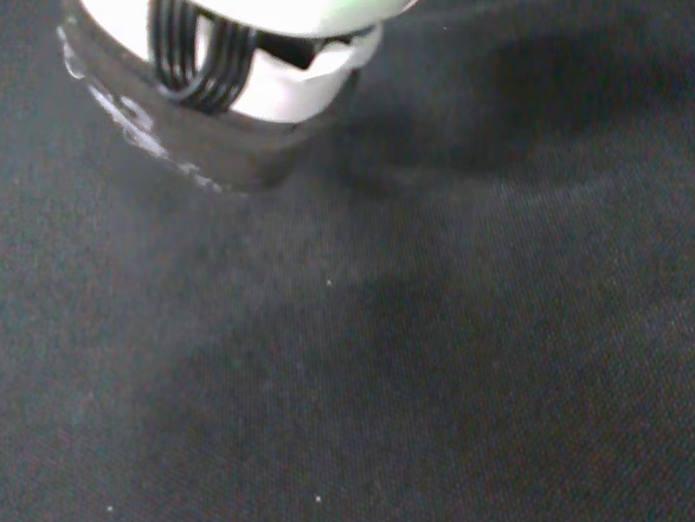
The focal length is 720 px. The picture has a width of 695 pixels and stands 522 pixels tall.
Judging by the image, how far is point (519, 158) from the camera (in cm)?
14.2

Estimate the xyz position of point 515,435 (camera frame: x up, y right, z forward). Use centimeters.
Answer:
(-2.7, 2.6, 11.2)

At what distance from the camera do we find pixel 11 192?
179 mm

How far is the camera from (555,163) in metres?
0.139

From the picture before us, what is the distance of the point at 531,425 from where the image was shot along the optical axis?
112mm

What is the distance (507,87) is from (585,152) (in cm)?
2.4

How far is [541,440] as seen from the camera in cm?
11.1

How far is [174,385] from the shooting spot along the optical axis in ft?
0.442

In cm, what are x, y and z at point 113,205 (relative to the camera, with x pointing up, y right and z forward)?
(1.3, -5.4, 16.6)

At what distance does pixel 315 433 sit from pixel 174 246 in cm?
5.5

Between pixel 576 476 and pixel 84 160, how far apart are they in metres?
0.134

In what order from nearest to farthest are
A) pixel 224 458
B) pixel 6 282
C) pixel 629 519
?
pixel 629 519 < pixel 224 458 < pixel 6 282

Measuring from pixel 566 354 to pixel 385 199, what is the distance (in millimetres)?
48

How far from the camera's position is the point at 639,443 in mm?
107

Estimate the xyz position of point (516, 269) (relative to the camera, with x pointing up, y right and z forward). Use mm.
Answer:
(-1, 30, 128)

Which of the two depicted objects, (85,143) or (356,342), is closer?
(356,342)

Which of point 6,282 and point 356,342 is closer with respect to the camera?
point 356,342

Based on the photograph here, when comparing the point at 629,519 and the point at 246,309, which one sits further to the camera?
the point at 246,309

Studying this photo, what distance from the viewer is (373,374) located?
12.4cm

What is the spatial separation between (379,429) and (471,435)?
0.015 m

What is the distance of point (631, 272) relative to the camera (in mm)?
122

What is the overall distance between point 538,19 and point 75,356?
122 millimetres

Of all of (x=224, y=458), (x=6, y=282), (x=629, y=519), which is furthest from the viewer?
(x=6, y=282)
